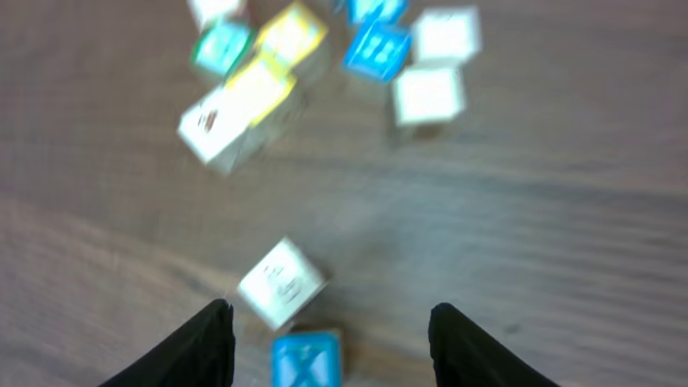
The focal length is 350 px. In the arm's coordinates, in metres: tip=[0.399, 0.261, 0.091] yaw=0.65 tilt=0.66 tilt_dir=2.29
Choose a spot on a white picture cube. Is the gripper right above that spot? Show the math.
White picture cube: pixel (281, 285)
Spot straight below the gripper: (350, 297)
Gap right in the picture ≈ -0.032 m
Gap up in the picture ≈ 0.007 m
Picture right, in the arm's axes = (cos(yaw), sin(yaw)) = (cos(0.65), sin(0.65)) = (0.796, 0.605)
Picture up, in the arm's axes = (-sin(yaw), cos(yaw)) = (-0.605, 0.796)
Move = gap right × picture right + gap up × picture up = -0.032 × (0.796, 0.605) + 0.007 × (-0.605, 0.796) = (-0.030, -0.014) m
Target = tip + move = (0.399, 0.261) + (-0.030, -0.014) = (0.369, 0.247) m
Distance to move = √((-0.030)² + (-0.014)²) = 0.033 m
Lined up (within 0.02 m)? 0.033 ≥ 0.02, so no
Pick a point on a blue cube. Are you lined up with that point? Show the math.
Blue cube: pixel (306, 360)
Spot straight below the gripper: (350, 297)
Gap right in the picture ≈ -0.019 m
Gap up in the picture ≈ -0.025 m
Picture right, in the arm's axes = (cos(yaw), sin(yaw)) = (cos(0.65), sin(0.65)) = (0.796, 0.605)
Picture up, in the arm's axes = (-sin(yaw), cos(yaw)) = (-0.605, 0.796)
Move = gap right × picture right + gap up × picture up = -0.019 × (0.796, 0.605) + (-0.025) × (-0.605, 0.796) = (0.000, -0.031) m
Target = tip + move = (0.399, 0.261) + (0.000, -0.031) = (0.399, 0.230) m
Distance to move = √(0.000² + (-0.031)²) = 0.031 m
Lined up (within 0.02 m)? 0.031 ≥ 0.02, so no
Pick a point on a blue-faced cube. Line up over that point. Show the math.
Blue-faced cube: pixel (381, 46)
Spot straight below the gripper: (350, 297)
Gap right in the picture ≈ 0.017 m
Gap up in the picture ≈ 0.136 m
Picture right, in the arm's axes = (cos(yaw), sin(yaw)) = (cos(0.65), sin(0.65)) = (0.796, 0.605)
Picture up, in the arm's axes = (-sin(yaw), cos(yaw)) = (-0.605, 0.796)
Move = gap right × picture right + gap up × picture up = 0.017 × (0.796, 0.605) + 0.136 × (-0.605, 0.796) = (-0.069, 0.119) m
Target = tip + move = (0.399, 0.261) + (-0.069, 0.119) = (0.330, 0.380) m
Distance to move = √((-0.069)² + 0.119²) = 0.138 m
Lined up already (within 0.02 m)? 0.138 ≥ 0.02, so no
